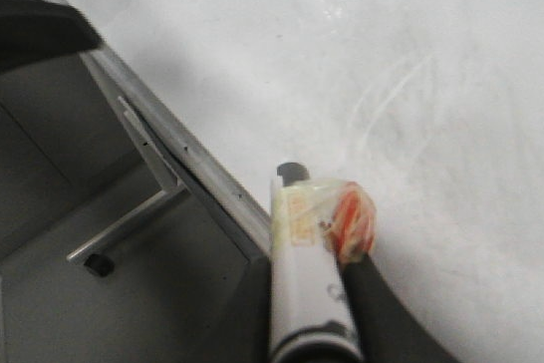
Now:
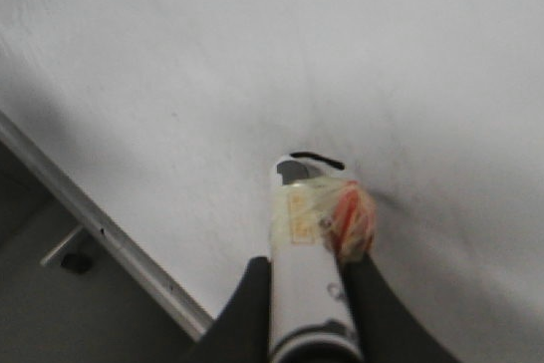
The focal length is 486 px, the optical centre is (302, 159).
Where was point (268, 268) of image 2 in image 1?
on the gripper
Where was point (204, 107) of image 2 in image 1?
[304, 31]
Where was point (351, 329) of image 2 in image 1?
on the gripper
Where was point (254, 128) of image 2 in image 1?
[345, 45]
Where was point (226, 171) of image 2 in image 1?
[313, 84]
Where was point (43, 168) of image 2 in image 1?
[142, 97]
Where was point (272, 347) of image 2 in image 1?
on the gripper
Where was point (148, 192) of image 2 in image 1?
[238, 109]
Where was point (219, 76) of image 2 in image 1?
[323, 4]
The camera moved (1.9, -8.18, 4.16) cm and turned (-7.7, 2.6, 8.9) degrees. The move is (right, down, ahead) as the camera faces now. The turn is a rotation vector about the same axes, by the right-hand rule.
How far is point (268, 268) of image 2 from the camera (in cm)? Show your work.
In image 1: it moves with the camera, so can't triangulate
Estimated depth ≈ 10.4 cm
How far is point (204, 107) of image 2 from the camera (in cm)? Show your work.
In image 1: (304, 31)
Lens distortion: small
With the camera's turn undone = (304, 31) rotated by (7.7, -2.6, -8.9) degrees = (256, -39)
Disparity in y = -39 − 107 = -146 px
Pixels from centre = -39 − 159 = -198 px
Depth = (focal length × move down − pixels from centre × move ahead) / disparity = (486 × (-8.18) − (-198) × 4.16) / (-146) = (-3975.48 − (-823.68)) / (-146) = -3151.8 / (-146) = 21.6 cm
